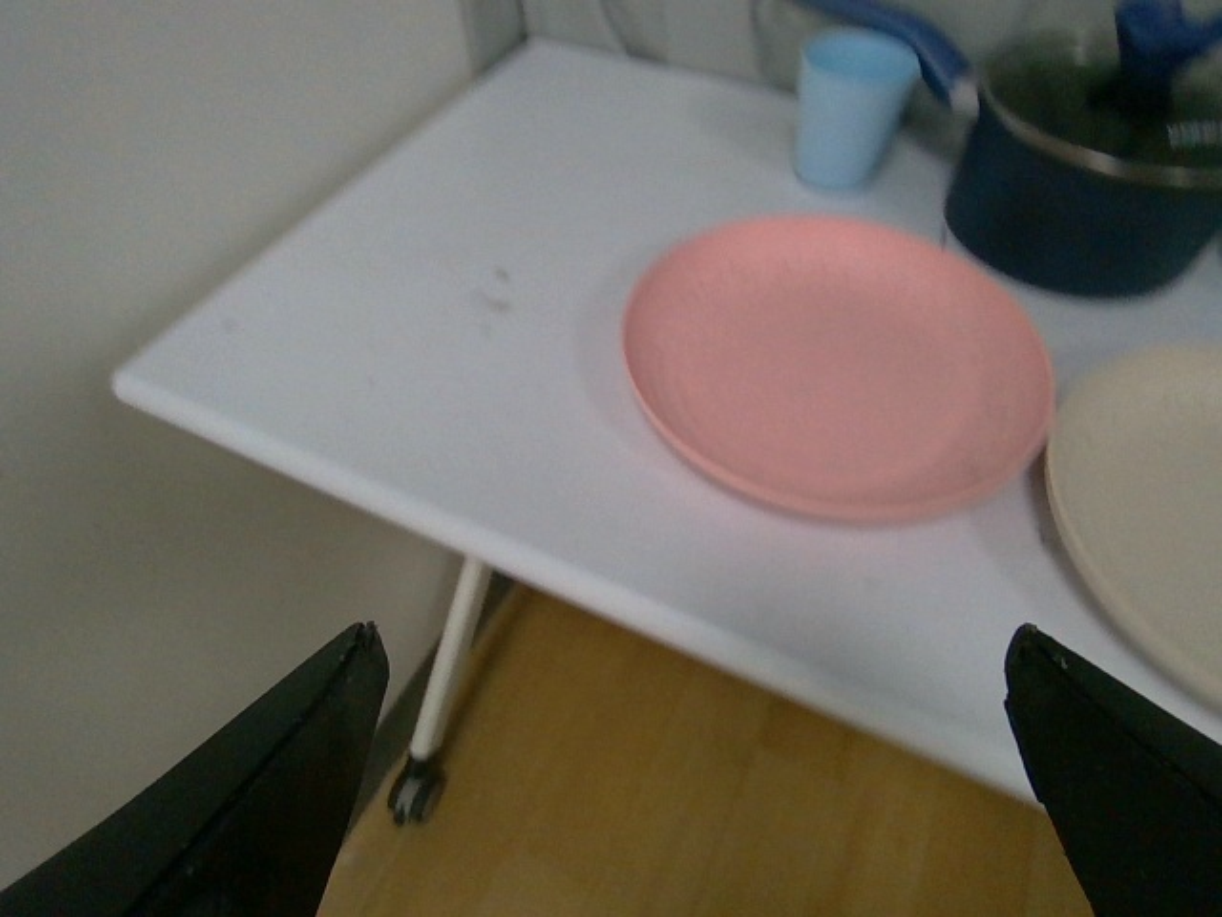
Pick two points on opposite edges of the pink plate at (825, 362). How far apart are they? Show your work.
Actual size ≈ 22.2 cm
Edges: (629, 368), (1051, 368)
Size in pixels = 1051 − 629 = 422 px
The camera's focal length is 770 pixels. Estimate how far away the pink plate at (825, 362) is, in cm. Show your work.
Distance = focal length × actual size ÷ size in pixels = 770 × 22.2 ÷ 422 = 40.5 cm
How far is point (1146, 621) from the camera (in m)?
0.313
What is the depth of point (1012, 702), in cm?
9.9
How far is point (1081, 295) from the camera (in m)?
0.477
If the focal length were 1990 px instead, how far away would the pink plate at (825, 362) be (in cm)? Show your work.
Distance = focal length × actual size ÷ size in pixels = 1990 × 22.2 ÷ 422 = 104.7 cm
